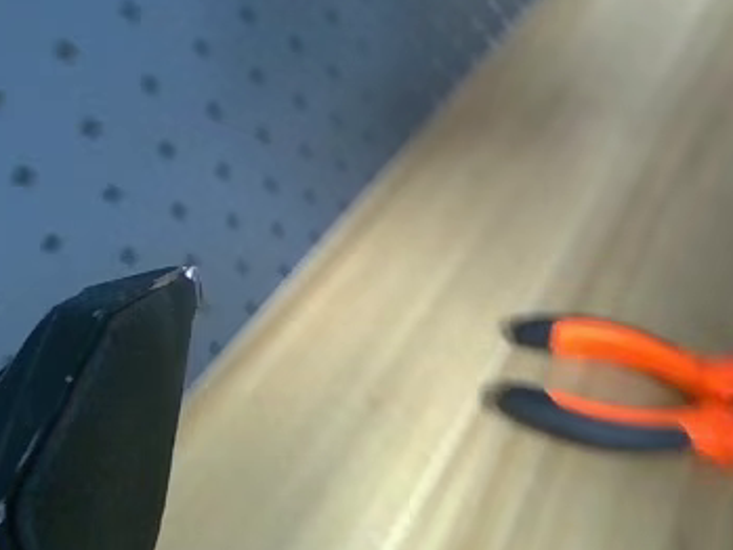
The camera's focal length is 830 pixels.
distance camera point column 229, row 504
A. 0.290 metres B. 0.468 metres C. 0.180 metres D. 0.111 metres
A.
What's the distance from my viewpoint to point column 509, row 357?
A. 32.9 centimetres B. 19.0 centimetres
A.
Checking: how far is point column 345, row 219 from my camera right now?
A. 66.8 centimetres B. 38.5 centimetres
B.
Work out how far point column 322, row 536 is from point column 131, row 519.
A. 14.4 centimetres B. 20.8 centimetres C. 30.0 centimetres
B.
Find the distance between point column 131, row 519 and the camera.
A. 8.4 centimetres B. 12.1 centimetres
A.
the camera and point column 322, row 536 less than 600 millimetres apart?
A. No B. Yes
B.
